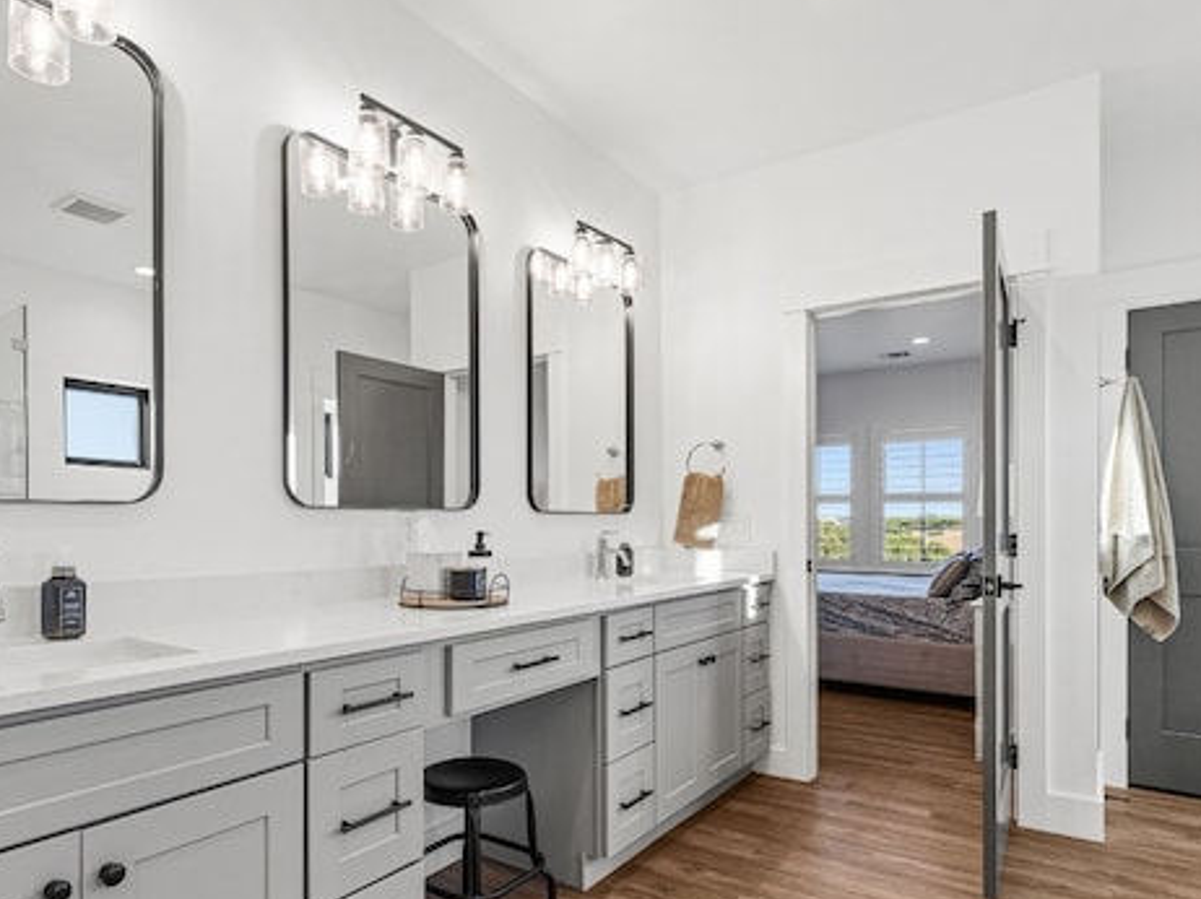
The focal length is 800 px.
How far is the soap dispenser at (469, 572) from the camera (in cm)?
223.6
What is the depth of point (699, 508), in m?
3.71
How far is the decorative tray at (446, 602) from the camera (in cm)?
223.0
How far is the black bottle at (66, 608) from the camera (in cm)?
163.9
